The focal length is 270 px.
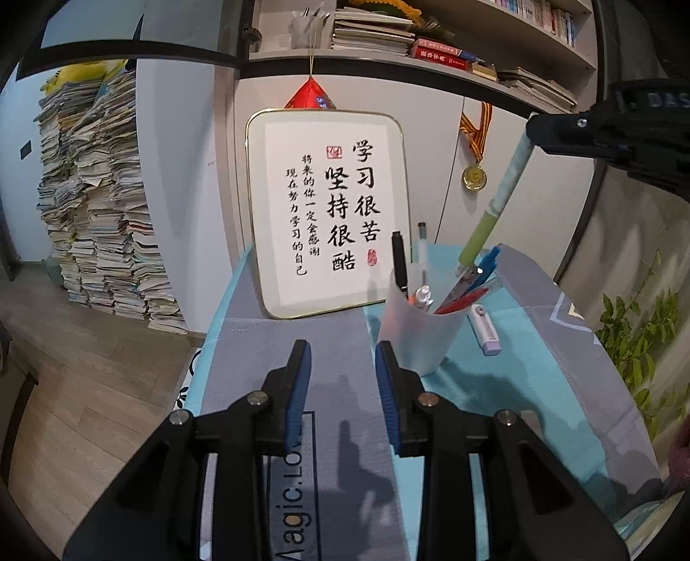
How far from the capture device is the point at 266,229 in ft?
0.892

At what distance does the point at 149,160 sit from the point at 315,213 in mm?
521

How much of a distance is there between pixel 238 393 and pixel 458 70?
0.727m

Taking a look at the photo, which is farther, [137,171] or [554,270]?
[554,270]

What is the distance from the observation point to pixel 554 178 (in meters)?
0.553

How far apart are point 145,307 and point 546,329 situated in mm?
1260

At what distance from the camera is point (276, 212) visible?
10.71 inches

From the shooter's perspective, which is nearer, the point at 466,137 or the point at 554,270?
the point at 466,137

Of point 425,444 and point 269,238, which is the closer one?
point 425,444

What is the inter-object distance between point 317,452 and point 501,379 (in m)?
0.211

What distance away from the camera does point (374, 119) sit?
0.286m

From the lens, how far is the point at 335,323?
30.4 centimetres

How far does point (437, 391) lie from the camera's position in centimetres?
23.7

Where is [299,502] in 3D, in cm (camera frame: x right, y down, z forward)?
(-3.6, 16.5, 14.4)

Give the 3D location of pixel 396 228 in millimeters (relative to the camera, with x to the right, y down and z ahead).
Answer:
(63, -67, 324)

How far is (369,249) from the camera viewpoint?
12.46 inches

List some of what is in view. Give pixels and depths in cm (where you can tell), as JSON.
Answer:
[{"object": "frosted pen cup", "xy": [420, 334], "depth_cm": 20.8}, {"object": "framed calligraphy board", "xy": [327, 212], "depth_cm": 29.1}, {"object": "green plant", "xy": [638, 340]}, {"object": "black pen", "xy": [398, 263], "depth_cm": 22.5}, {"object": "green pen", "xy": [495, 207], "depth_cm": 14.0}, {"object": "table", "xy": [337, 340], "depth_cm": 28.3}]

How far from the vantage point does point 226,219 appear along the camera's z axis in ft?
1.924
